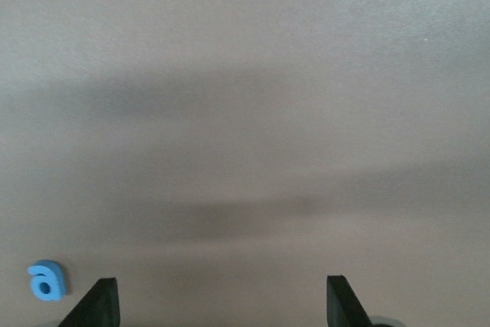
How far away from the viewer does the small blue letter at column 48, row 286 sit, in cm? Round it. 29
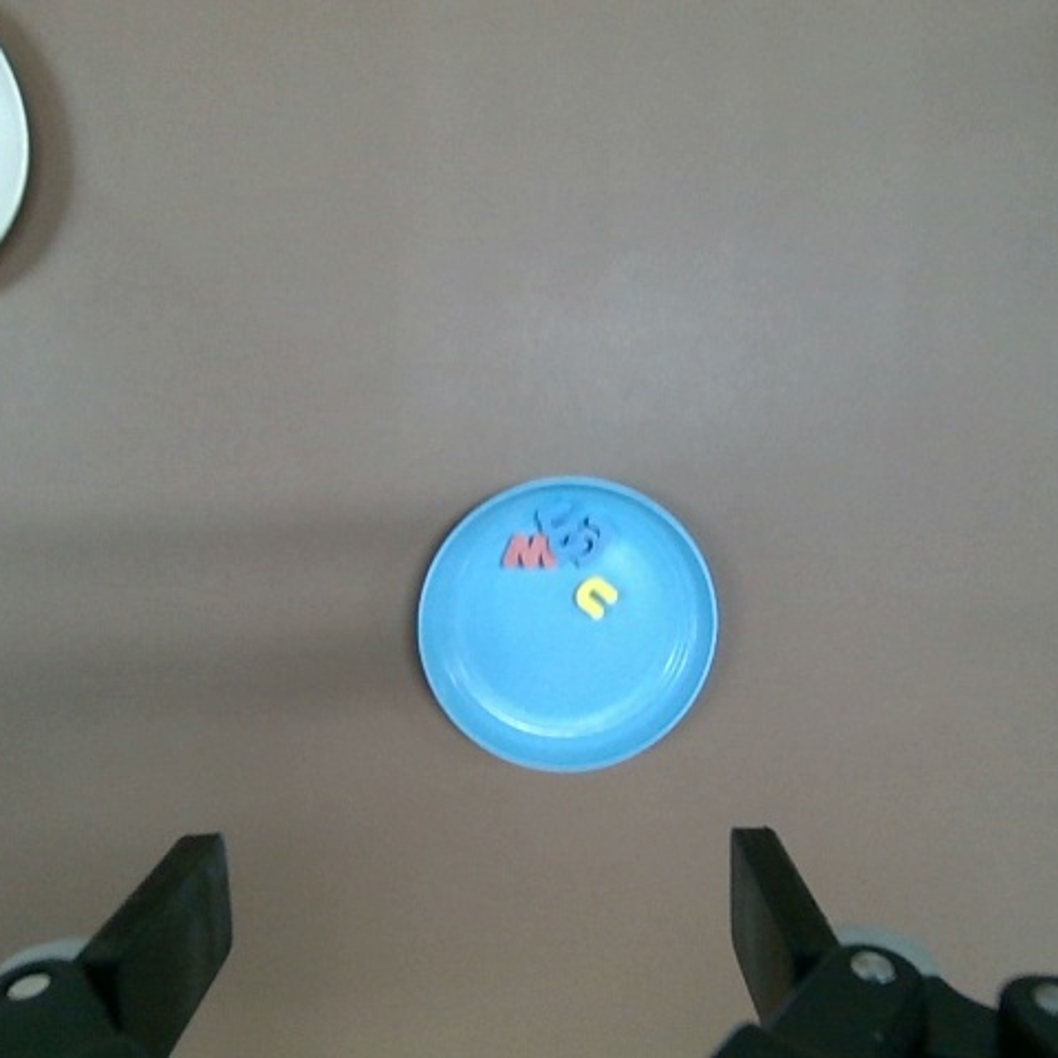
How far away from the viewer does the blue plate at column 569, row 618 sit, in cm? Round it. 58
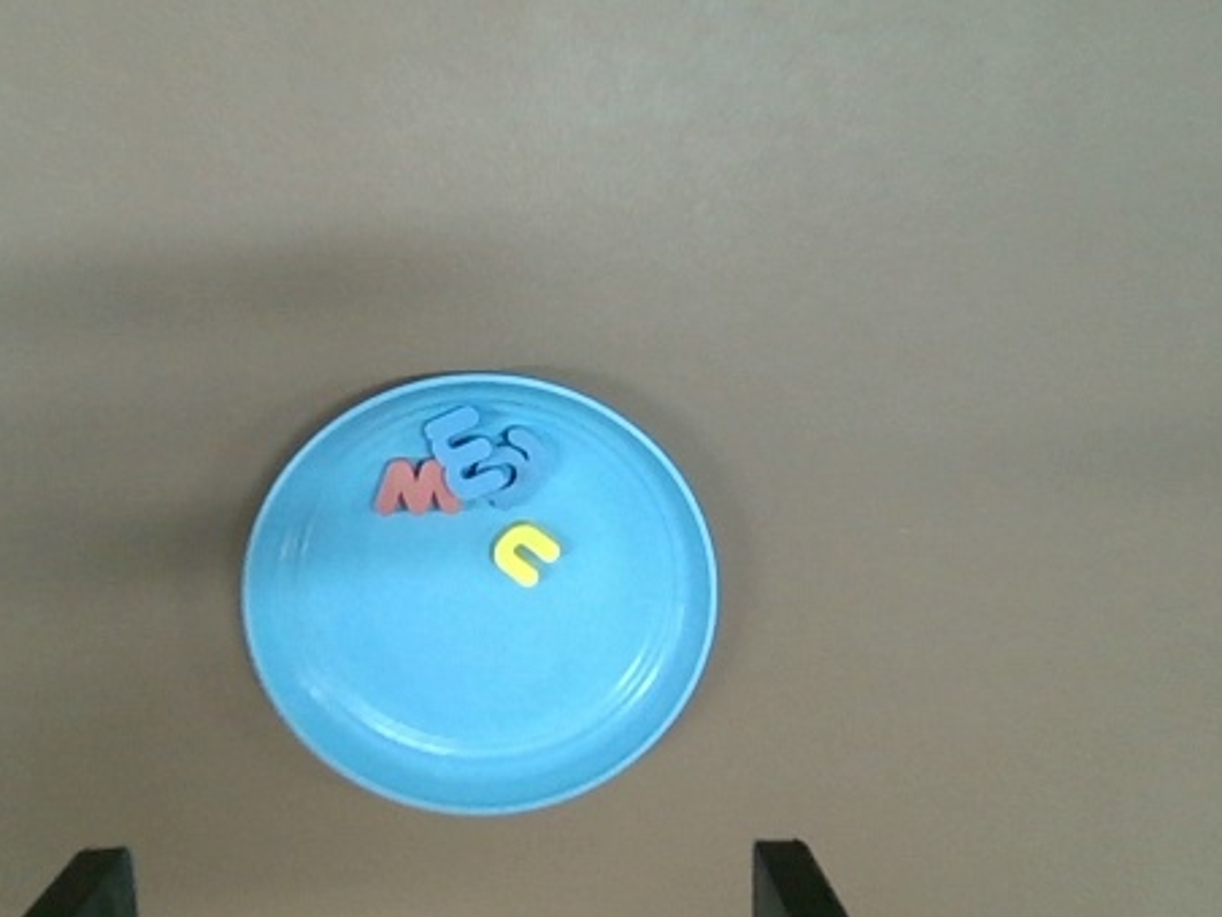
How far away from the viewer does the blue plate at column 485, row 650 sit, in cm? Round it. 47
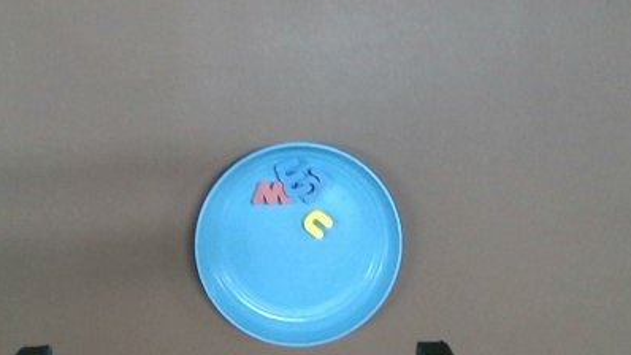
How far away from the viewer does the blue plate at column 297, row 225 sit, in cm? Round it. 60
